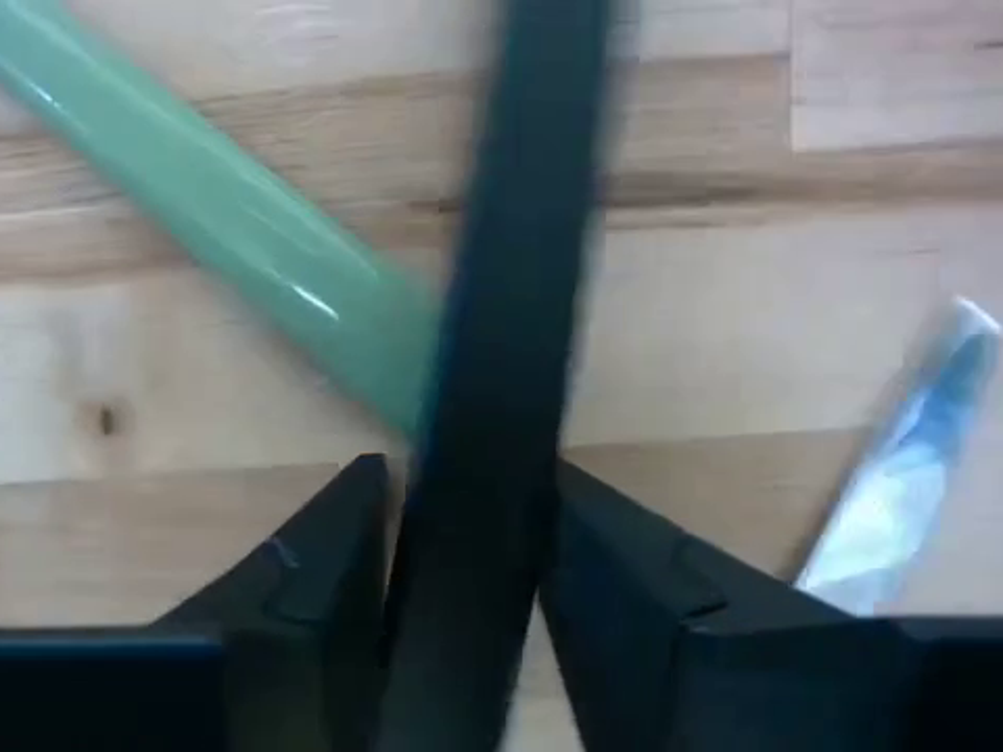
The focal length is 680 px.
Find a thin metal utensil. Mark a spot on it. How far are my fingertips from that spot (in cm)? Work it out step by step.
Where the fingertips would meet: pixel (467, 489), depth ≈ 10.9 cm
Thin metal utensil: pixel (880, 523), depth ≈ 10.6 cm
Forward = object depth - fingertip depth = 10.6 - 10.9 = -0.3 cm
Right of the fingertips ≈ 6.5 cm
Down from the fingertips ≈ 0.5 cm
Distance = √(forward² + right² + down²) = √((-0.3)² + 6.5² + 0.5²) = 6.5 cm
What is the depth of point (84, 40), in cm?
9.6
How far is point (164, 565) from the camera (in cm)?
11.3
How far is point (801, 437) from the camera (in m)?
0.105
